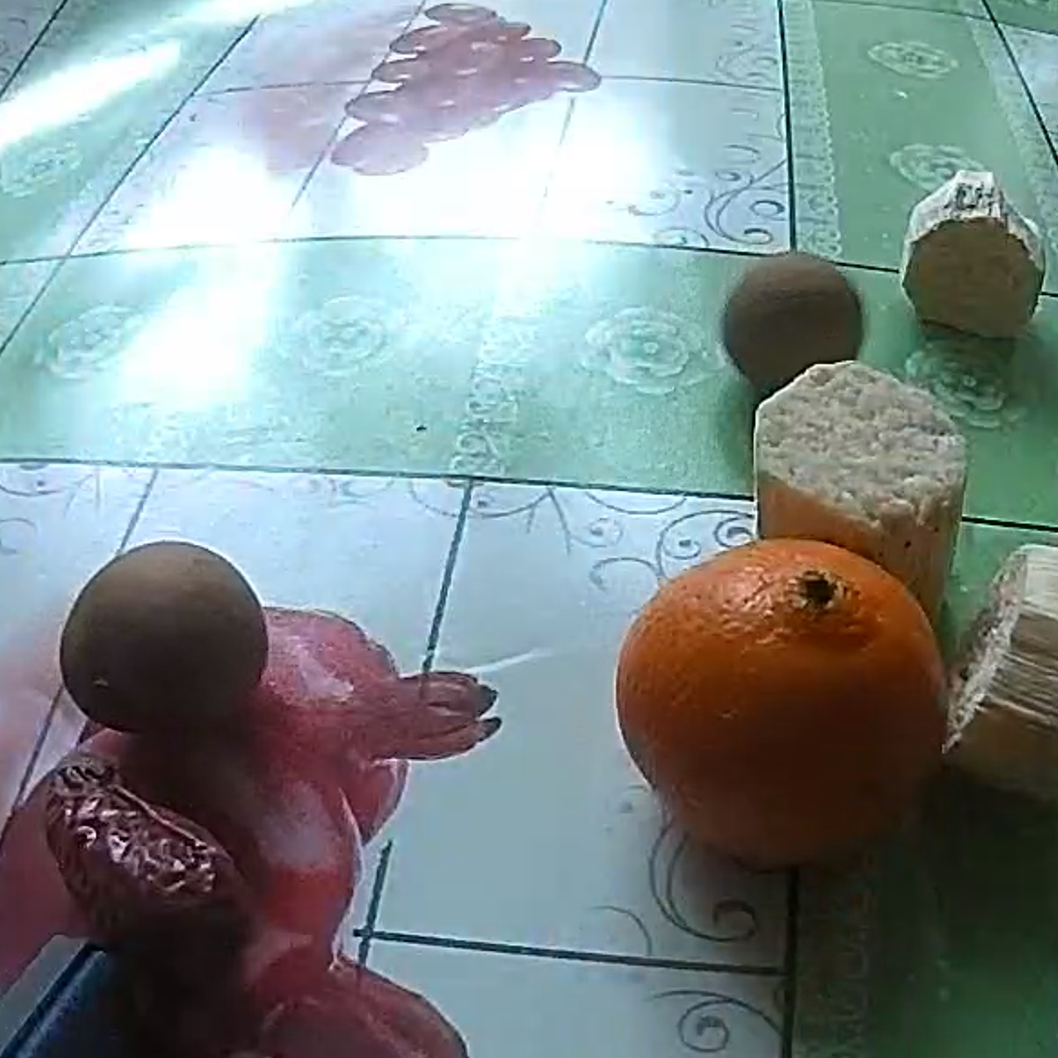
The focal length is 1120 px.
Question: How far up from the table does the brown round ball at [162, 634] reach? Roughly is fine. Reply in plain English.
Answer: As it sits, the brown round ball at [162, 634] is 2 cm tall.

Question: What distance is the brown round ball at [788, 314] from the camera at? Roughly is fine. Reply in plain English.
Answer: The range from the camera to the brown round ball at [788, 314] is 16 cm.

